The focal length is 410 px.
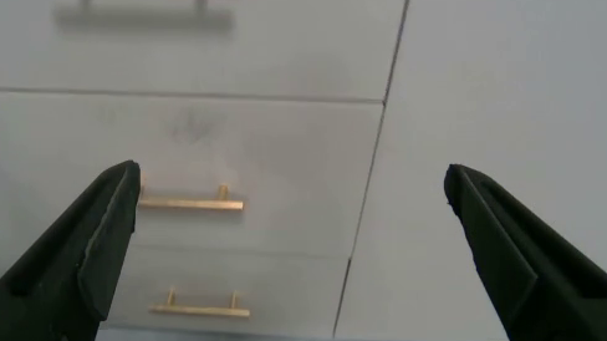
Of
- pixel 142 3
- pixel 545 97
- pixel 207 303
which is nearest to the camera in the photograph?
pixel 142 3

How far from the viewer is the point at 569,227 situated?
50.7cm

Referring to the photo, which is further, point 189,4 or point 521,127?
point 521,127

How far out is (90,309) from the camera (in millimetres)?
93

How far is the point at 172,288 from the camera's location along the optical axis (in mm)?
576

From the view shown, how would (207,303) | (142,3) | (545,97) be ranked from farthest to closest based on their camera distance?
(207,303) → (545,97) → (142,3)

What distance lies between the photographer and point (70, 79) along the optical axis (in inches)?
13.28

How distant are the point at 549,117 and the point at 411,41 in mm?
161

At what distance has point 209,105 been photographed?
36.3 cm

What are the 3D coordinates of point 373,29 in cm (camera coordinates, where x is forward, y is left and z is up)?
(32.3, -5.3, 10.8)

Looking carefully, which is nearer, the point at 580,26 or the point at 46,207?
the point at 580,26

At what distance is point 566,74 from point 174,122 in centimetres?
34.1

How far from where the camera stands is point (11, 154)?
392mm

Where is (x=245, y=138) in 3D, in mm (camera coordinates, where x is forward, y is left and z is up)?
(391, 57, 30)

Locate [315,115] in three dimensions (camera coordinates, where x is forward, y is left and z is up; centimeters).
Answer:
(37.5, -0.9, 5.0)

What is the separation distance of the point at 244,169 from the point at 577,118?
31.6cm

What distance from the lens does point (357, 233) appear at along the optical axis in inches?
19.67

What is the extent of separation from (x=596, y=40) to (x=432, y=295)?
1.269 ft

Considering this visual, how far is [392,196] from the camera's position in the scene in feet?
1.497

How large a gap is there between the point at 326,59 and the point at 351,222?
21.3 cm

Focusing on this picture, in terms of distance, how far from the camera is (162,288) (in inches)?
22.68

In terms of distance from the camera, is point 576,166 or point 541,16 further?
point 576,166
